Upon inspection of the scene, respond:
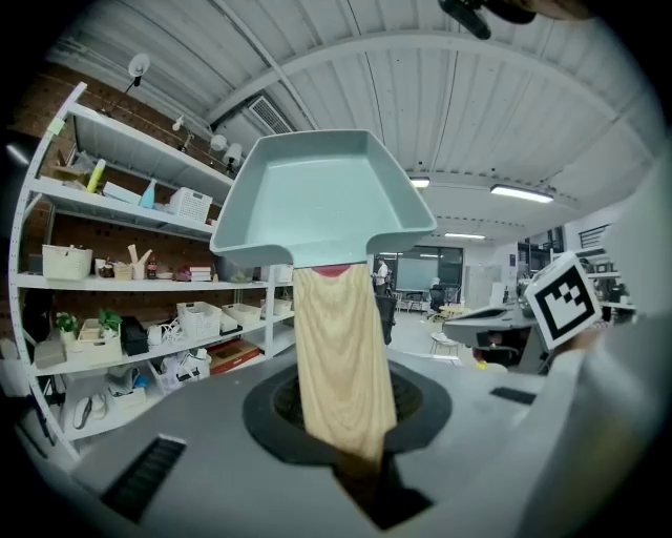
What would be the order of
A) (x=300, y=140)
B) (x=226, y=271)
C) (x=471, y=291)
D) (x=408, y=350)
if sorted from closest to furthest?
(x=300, y=140), (x=226, y=271), (x=408, y=350), (x=471, y=291)

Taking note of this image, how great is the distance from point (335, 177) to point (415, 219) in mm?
95

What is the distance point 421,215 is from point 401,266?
6.35 m

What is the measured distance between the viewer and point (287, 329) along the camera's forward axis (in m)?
2.56

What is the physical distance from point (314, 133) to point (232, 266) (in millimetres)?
1387

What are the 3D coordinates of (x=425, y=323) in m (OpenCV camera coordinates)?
(2.477, 1.560, 4.066)

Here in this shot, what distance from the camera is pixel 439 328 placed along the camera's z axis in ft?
11.78

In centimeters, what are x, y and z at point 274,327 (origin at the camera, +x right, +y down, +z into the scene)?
(-110.8, 102.2, 255.0)

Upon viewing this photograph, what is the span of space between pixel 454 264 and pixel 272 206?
6.83m

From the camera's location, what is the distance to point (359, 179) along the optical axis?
0.15 metres

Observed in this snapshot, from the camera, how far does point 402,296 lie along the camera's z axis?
5.85 meters

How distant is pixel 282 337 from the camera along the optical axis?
2216mm

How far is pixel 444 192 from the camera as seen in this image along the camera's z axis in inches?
102.72

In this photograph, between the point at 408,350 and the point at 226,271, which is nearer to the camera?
the point at 226,271

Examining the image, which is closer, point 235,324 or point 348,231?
point 348,231

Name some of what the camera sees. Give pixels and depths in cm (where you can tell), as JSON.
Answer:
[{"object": "pan", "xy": [320, 199], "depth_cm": 14.3}, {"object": "handle", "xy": [342, 356]}]

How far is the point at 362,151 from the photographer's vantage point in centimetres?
17.0

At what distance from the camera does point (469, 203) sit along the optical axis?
271.5 cm
